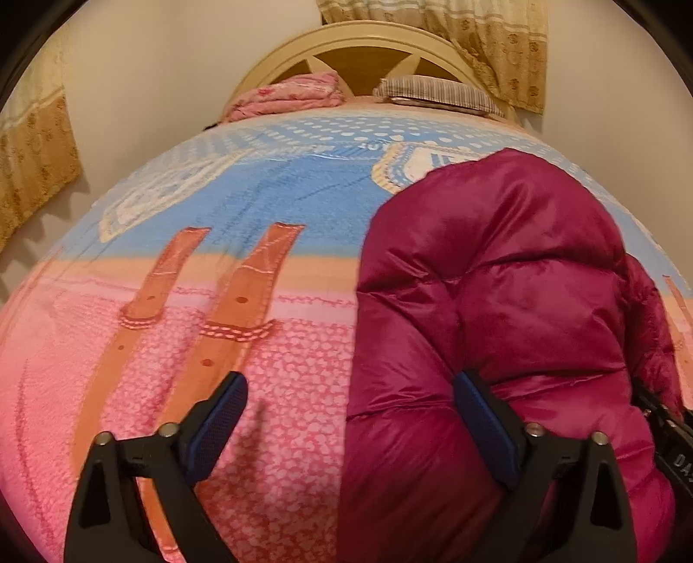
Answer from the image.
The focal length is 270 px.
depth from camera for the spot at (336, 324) Roughly 171 millimeters from the viewpoint.
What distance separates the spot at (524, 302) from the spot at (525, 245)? 25 millimeters
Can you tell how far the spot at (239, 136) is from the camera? About 662 millimeters from the camera.
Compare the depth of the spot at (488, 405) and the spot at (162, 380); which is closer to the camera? It's the spot at (488, 405).
